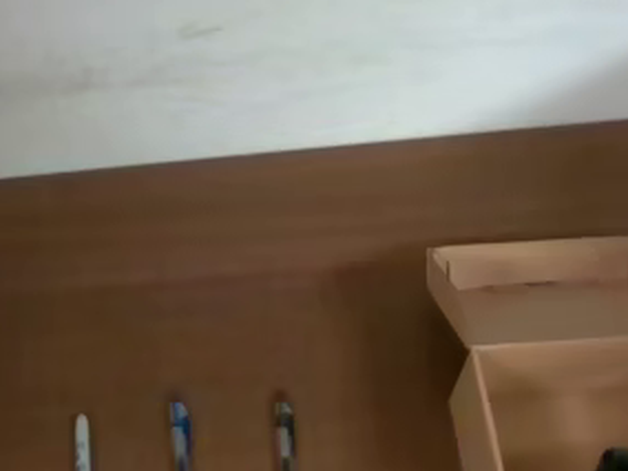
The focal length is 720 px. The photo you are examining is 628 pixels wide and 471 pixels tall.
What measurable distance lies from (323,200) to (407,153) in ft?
0.35

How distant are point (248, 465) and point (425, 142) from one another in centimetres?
38.9

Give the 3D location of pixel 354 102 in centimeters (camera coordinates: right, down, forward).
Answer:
(4.0, -13.4, 73.2)

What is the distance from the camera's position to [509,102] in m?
0.76

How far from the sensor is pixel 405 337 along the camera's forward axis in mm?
656

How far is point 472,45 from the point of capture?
0.69 meters

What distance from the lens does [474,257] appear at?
2.205 feet

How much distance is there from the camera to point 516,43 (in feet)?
2.26

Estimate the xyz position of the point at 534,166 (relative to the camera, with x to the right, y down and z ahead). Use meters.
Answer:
(0.225, -0.071, 0.764)

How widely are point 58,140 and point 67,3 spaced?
0.18 m

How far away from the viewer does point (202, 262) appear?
702 millimetres

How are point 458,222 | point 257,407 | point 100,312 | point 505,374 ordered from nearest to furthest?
point 505,374
point 257,407
point 100,312
point 458,222

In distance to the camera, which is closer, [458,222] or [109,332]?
[109,332]

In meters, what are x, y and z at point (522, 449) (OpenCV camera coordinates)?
(0.167, 0.174, 0.597)

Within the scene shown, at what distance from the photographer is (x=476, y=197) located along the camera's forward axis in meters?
0.74

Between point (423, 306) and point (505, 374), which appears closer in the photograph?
point (505, 374)

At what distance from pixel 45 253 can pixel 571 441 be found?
0.51 meters

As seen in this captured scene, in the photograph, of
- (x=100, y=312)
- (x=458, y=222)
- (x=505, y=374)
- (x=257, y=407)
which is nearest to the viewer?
(x=505, y=374)

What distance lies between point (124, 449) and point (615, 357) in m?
0.40

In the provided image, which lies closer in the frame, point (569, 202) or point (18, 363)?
point (18, 363)

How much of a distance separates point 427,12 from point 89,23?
0.30 metres

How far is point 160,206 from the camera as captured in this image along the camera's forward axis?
741 mm

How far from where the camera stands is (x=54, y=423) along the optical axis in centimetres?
60.9
